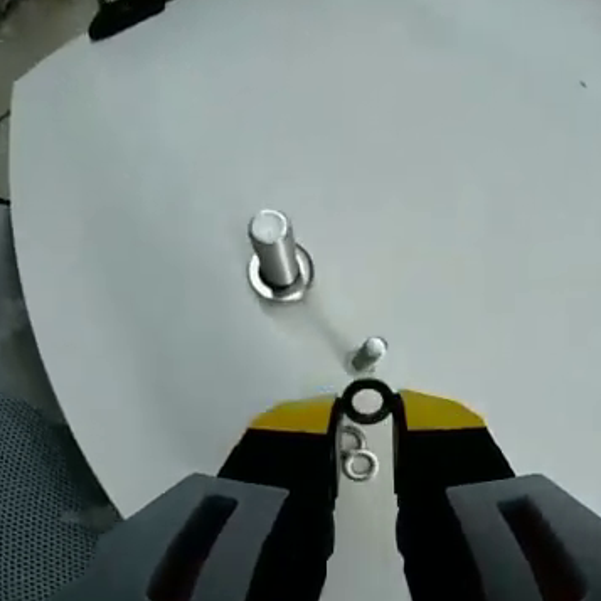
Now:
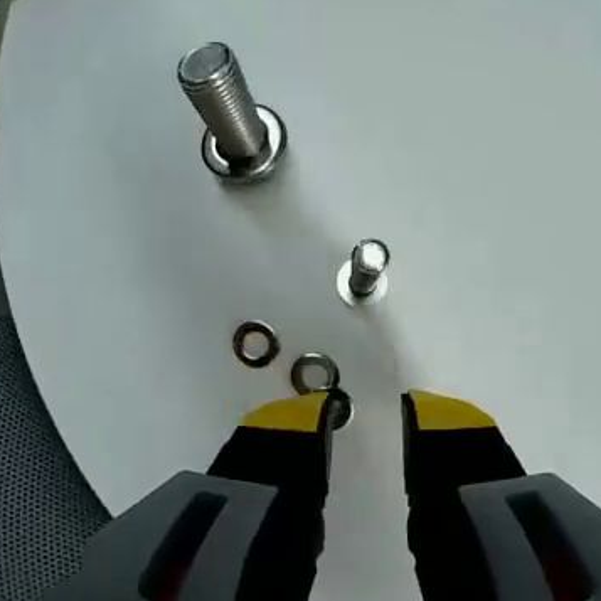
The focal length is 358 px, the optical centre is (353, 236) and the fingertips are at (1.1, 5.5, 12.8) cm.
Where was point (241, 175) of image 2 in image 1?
[279, 299]
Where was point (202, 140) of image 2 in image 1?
[245, 269]
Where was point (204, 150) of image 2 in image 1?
[249, 275]
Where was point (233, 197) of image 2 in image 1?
[269, 314]
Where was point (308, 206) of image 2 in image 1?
[330, 320]
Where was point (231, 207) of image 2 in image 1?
[270, 322]
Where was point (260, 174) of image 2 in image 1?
[294, 299]
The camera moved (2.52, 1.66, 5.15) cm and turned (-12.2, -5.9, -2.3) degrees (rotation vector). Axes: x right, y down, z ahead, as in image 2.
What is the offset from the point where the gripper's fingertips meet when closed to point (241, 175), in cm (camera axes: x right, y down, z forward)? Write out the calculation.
In image 1: (279, 299)
Lens distortion: small
Corrected for the turn = (279, 299) rotated by (12.2, 5.9, 2.3) degrees = (317, 220)
Shift in x = 317 − 241 = 76 px
Pixels from centre = 317 − 353 = -36 px
Depth = (focal length × move right − pixels from centre × move ahead) / shift = (358 × 2.52 − (-36) × 5.15) / 76 = (902.16 − (-185.4)) / 76 = 1087.56 / 76 = 14.3 cm
Right of the camera ≈ -4.7 cm
Down from the camera ≈ -2.5 cm
From the fingertips = (right, down, depth) − fingertips = (-4.7, -2.5, 14.3) − (1.1, 5.5, 12.8) = (-5.8, -8.0, 1.5) cm
Would closing now pinch that exact spot? no
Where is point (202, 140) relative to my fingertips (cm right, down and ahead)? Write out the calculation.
In image 1: (245, 269)
Lens distortion: too large to triangulate
Estimated depth ≈ 14.0 cm
Right of the camera ≈ -6.5 cm
Down from the camera ≈ -4.1 cm
From the fingertips = (right, down, depth) − fingertips = (-6.5, -4.1, 14.0) − (1.1, 5.5, 12.8) = (-7.6, -9.6, 1.2) cm
Would closing now pinch that exact spot? no
